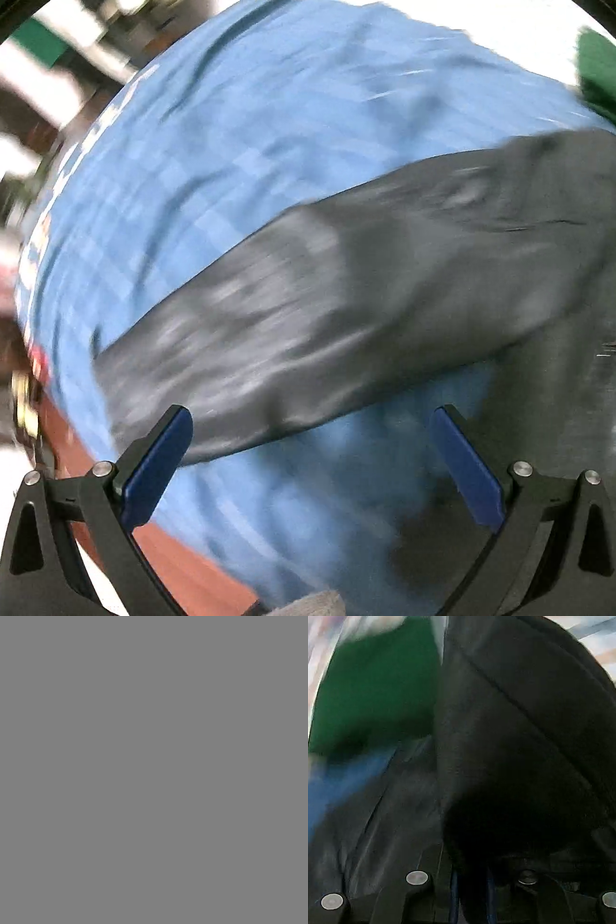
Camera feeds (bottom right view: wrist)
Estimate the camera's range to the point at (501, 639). 7.3 cm
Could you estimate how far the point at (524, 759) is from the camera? 7.0 cm
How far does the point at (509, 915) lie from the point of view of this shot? 6.6 cm
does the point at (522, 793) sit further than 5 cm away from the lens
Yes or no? Yes
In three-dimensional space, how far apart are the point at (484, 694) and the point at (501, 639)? 1.8 cm
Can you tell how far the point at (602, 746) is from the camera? 6.7 cm
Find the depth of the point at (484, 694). 7.4 cm
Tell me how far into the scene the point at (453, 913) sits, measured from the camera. 6.8 cm
